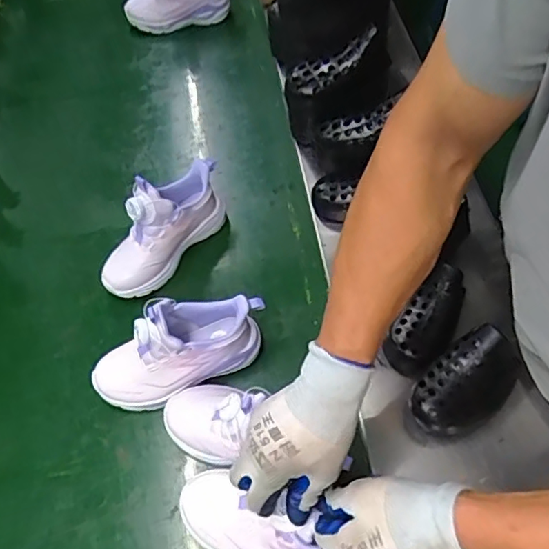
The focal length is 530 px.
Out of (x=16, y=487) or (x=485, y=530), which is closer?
(x=485, y=530)

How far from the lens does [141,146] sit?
3.015 feet

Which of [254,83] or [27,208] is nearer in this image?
[27,208]

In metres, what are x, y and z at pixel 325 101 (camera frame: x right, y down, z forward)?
(0.071, -0.241, 0.730)

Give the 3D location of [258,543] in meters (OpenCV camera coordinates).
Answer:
(-0.016, 0.260, 0.509)

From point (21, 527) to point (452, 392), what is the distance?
49.2cm

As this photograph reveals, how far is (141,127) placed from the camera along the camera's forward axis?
942mm

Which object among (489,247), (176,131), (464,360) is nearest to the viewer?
(464,360)

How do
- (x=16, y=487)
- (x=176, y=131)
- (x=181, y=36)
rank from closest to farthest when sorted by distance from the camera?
(x=16, y=487) → (x=176, y=131) → (x=181, y=36)

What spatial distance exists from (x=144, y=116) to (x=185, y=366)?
0.55m

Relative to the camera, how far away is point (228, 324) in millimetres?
665

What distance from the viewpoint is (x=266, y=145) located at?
2.886 ft

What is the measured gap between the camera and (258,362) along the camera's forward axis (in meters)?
0.67

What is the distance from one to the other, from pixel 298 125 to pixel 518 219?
0.46 meters

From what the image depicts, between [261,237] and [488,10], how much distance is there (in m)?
0.50

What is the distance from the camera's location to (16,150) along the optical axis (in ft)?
3.07

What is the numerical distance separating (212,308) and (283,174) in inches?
11.69

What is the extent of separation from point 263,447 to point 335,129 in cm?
45.2

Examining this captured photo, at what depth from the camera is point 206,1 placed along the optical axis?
108.6 centimetres

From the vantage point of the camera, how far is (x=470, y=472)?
545 mm

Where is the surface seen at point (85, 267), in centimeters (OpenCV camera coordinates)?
(-27.6, -1.1, 76.8)

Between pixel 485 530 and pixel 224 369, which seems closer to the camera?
pixel 485 530

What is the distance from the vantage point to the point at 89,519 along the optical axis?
1.912 ft
